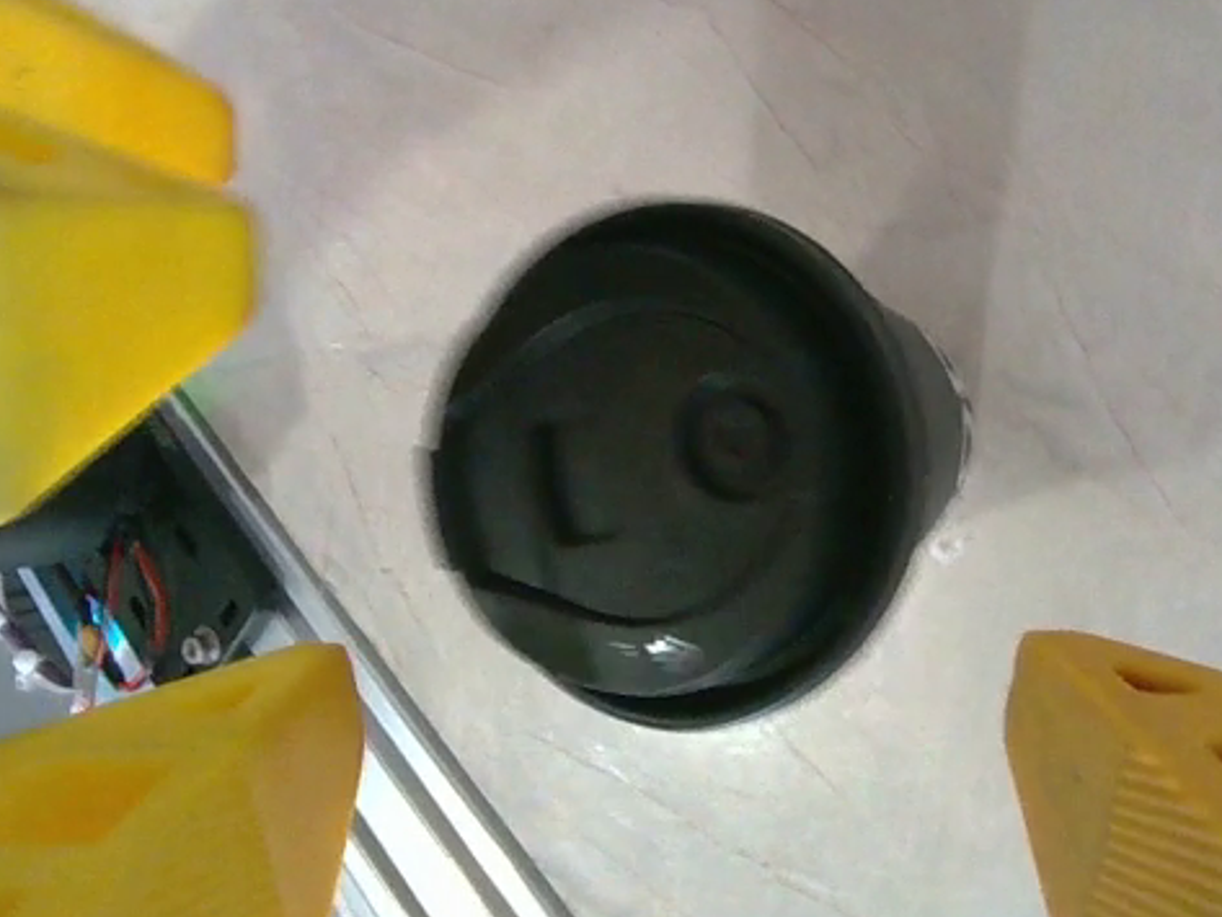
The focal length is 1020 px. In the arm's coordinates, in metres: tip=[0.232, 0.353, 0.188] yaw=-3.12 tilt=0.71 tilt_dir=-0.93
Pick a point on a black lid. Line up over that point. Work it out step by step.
Black lid: at (667, 471)
Going straight down, the gripper lands at: (881, 584)
Gap right in the picture ≈ -0.031 m
Gap up in the picture ≈ 0.017 m
Picture right, in the arm's axes = (cos(yaw), sin(yaw)) = (cos(-3.12), sin(-3.12)) = (-1.000, -0.022)
Picture up, in the arm's axes = (-sin(yaw), cos(yaw)) = (0.022, -1.000)
Move = gap right × picture right + gap up × picture up = -0.031 × (-1.000, -0.022) + 0.017 × (0.022, -1.000) = (0.031, -0.016) m
Goal = tip + move = (0.232, 0.353) + (0.031, -0.016) = (0.263, 0.337) m
Distance to move = √(0.031² + (-0.016)²) = 0.035 m
Already lined up (within 0.02 m)? 0.035 ≥ 0.02, so no
